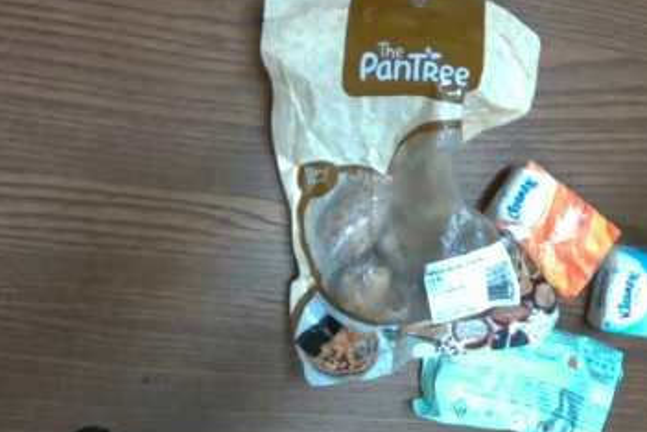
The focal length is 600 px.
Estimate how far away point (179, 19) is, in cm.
32.6
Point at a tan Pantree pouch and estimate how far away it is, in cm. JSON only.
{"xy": [400, 60], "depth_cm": 28.7}
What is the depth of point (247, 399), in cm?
33.4
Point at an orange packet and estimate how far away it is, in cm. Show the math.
Location: (564, 235)
Edges: (499, 188), (596, 268)
Apparent span = sqrt((596 - 499)^2 + (268 - 188)^2) = 126 px
Actual span ≈ 7.7 cm
Distance from the camera = focal length * actual span / apparent span = 600 * 7.7 / 126 = 36.7 cm
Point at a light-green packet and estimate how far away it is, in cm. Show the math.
Location: (531, 390)
Edges: (437, 358), (609, 406)
Apparent span = sqrt((609 - 437)^2 + (406 - 358)^2) = 179 px
Actual span ≈ 10.4 cm
Distance from the camera = focal length * actual span / apparent span = 600 * 10.4 / 179 = 34.9 cm
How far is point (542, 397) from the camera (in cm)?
34.5
